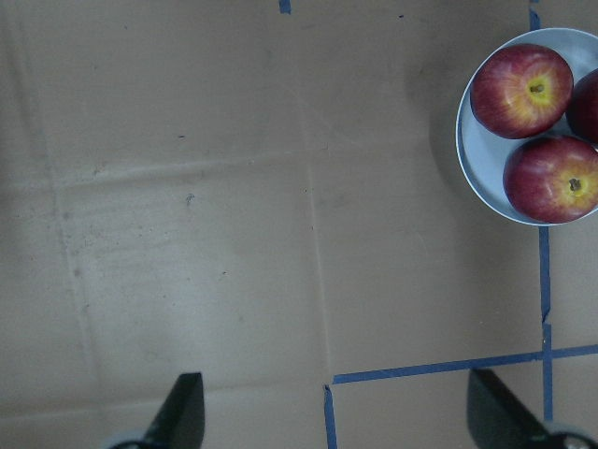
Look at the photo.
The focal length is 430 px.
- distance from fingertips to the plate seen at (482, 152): 332 millimeters
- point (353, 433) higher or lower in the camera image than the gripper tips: lower
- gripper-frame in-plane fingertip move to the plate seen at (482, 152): right by 161 millimeters / up by 102 millimeters
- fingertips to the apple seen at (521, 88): right by 165 millimeters / up by 148 millimeters / forward by 208 millimeters
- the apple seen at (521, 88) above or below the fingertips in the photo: above
